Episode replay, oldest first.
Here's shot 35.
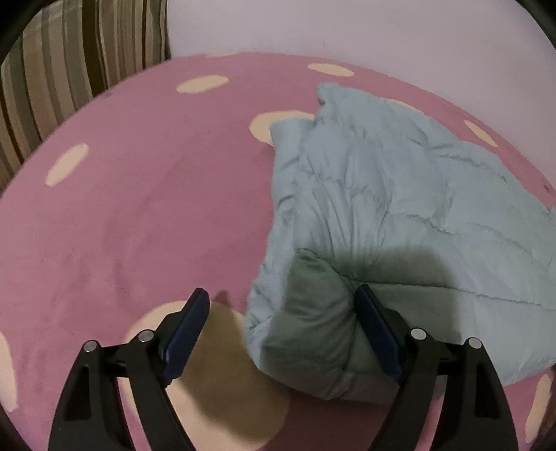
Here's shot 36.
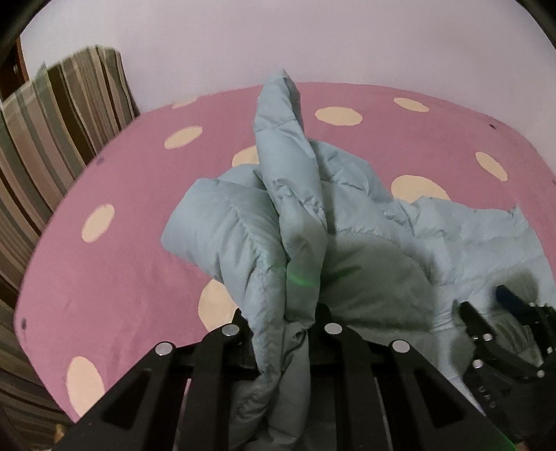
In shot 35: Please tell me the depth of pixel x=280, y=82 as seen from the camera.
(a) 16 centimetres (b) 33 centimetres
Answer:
b
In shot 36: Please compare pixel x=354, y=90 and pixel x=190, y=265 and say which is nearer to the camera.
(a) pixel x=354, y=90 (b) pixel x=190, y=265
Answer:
b
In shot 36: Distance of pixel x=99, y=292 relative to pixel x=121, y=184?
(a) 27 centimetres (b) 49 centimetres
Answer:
a
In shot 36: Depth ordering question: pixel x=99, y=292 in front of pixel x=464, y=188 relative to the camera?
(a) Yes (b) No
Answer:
a
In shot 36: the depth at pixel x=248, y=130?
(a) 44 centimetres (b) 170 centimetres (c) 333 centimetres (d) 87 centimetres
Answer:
a
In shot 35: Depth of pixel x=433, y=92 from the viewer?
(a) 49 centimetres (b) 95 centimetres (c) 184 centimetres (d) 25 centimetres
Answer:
a
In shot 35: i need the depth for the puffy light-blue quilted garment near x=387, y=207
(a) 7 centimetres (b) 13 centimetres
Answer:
b
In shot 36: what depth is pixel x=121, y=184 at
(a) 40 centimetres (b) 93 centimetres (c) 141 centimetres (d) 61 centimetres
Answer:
a
